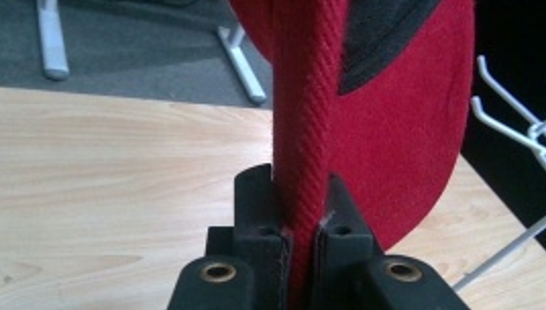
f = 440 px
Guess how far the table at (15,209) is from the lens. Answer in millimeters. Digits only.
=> 312
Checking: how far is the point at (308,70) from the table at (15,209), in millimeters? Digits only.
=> 309
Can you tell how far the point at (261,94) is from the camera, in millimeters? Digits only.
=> 1758
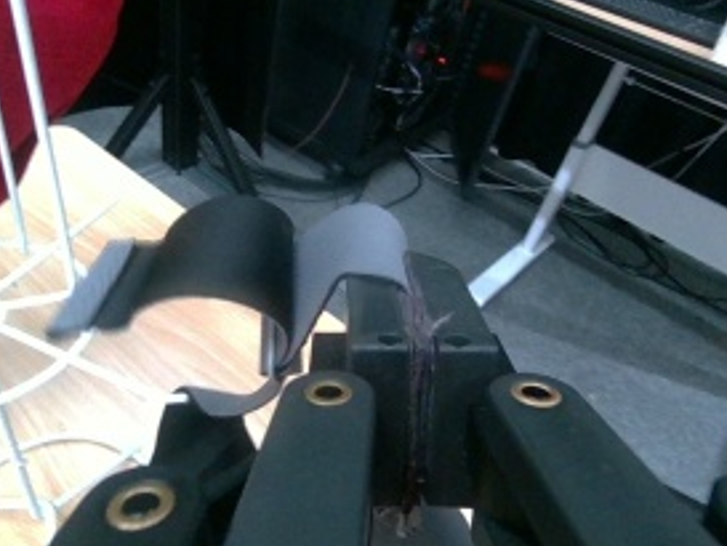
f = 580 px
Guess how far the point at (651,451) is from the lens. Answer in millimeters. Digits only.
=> 1321
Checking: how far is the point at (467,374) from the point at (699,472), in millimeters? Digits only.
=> 1489
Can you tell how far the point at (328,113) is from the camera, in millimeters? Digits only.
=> 1673
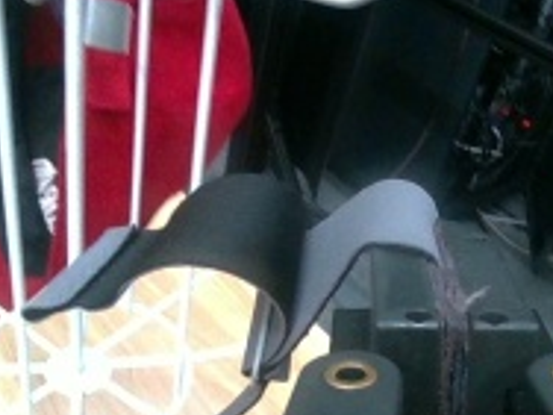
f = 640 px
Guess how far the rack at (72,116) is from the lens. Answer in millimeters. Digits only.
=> 240
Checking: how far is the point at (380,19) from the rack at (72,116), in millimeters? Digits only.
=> 1531
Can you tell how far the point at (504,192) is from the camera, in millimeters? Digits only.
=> 2128
